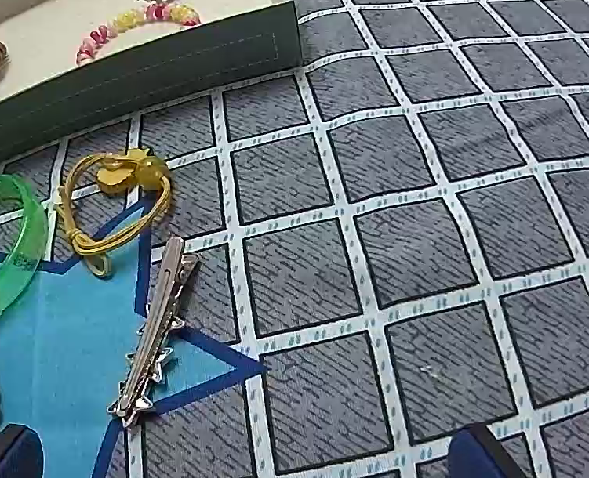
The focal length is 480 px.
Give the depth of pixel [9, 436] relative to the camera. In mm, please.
roughly 86 mm
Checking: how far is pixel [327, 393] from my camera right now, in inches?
roughly 5.2 in
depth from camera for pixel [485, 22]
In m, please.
roughly 0.227 m
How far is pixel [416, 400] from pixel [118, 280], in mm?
roughly 110 mm
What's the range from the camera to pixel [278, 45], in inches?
roughly 8.1 in
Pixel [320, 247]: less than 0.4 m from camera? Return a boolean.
true
